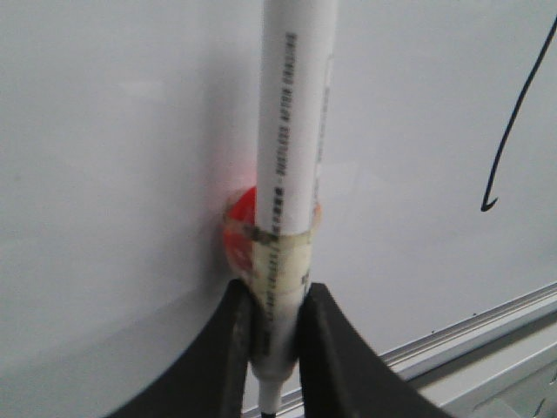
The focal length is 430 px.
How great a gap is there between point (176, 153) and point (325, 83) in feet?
0.149

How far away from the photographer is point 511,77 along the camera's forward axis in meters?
0.165

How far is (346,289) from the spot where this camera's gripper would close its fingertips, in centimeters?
5.9

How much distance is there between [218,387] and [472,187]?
148 millimetres

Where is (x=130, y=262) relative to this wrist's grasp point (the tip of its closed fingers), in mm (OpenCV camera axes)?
(-41, -13, 3)

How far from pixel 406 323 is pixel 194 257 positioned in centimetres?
11.6

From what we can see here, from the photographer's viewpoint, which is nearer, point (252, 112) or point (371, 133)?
point (252, 112)

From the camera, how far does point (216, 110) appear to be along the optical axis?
113mm

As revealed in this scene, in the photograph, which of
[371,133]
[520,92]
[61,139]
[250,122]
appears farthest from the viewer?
[520,92]

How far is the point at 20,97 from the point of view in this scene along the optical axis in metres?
0.091

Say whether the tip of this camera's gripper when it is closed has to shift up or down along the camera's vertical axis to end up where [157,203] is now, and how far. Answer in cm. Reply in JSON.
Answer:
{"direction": "up", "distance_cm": 3.0}

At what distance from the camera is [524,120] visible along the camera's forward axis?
0.179m

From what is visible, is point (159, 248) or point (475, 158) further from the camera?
point (475, 158)

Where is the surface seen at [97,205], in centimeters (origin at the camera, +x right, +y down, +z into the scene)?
(-4.5, 0.3, 10.8)

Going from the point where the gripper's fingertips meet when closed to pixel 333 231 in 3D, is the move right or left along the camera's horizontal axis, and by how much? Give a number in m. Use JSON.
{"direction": "right", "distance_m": 0.020}

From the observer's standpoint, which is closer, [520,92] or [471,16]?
[471,16]

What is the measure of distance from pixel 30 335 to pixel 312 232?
79 mm

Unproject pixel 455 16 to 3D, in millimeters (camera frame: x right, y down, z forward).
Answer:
(57, -56, 139)

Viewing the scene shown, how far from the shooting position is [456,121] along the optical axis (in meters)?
0.160

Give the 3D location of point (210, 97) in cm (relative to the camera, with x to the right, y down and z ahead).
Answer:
(-1.8, -2.4, 11.1)

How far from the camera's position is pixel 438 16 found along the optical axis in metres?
0.136

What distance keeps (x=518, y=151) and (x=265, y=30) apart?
147 millimetres

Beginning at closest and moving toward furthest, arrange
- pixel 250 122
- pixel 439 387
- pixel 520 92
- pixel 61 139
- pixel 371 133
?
pixel 61 139 → pixel 250 122 → pixel 371 133 → pixel 520 92 → pixel 439 387

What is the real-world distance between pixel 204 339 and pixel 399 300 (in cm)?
12.6

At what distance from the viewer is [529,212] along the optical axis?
21.1 cm

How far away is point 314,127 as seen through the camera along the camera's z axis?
0.091 m

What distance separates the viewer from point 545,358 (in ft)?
0.937
